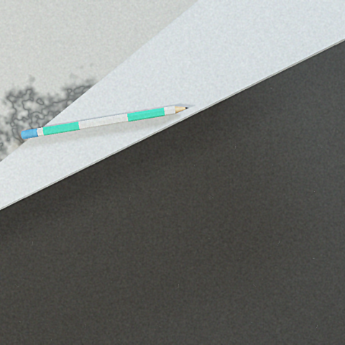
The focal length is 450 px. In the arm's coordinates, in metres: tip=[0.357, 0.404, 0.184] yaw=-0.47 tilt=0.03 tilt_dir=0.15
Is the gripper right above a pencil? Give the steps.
Pencil: pixel (101, 121)
Where the gripper would land: (151, 103)
Offset right in the image ≈ -0.043 m
Offset up in the image ≈ -0.014 m
Image right, in the arm's axes = (cos(yaw), sin(yaw)) = (cos(-0.47), sin(-0.47)) = (0.892, -0.453)
Image up, in the arm's axes = (-sin(yaw), cos(yaw)) = (0.453, 0.892)
Move = offset right × image right + offset up × image up = -0.043 × (0.892, -0.453) + (-0.014) × (0.453, 0.892) = (-0.045, 0.007) m
Target = tip + move = (0.357, 0.404) + (-0.045, 0.007) = (0.312, 0.411) m
Length of the move = √((-0.045)² + 0.007²) = 0.046 m
Lined up (within 0.02 m)? 0.046 ≥ 0.02, so no
